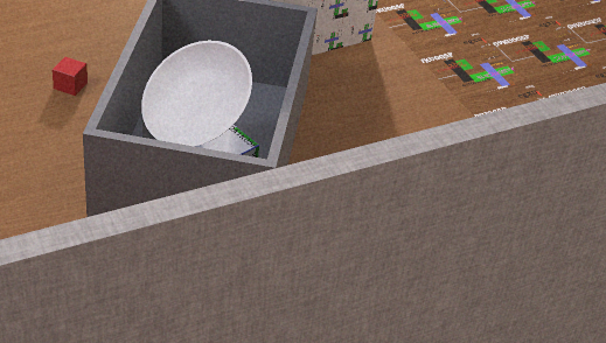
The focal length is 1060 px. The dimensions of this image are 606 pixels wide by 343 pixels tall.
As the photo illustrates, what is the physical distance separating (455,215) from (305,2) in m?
0.633

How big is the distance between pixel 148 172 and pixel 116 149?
1.62 inches

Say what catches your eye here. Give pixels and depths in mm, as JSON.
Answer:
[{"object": "block", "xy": [70, 76], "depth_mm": 1280}, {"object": "bowl", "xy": [196, 93], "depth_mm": 1166}]

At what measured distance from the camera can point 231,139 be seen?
45.31 inches

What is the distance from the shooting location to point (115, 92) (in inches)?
44.40

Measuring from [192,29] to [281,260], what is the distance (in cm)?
65.8

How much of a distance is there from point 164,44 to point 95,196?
0.290 metres

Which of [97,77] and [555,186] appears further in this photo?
[97,77]

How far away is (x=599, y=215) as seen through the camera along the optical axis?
867 mm

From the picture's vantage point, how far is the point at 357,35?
143.3cm

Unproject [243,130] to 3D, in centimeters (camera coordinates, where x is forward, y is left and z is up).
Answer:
(127.7, 7.2, 5.0)

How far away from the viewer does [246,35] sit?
130.7cm

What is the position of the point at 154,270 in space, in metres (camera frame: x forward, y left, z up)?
(0.657, 0.093, -0.062)

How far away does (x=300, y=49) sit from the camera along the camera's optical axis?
1.211 metres

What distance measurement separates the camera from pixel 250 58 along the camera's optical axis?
132.9cm

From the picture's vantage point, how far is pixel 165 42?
4.369 feet
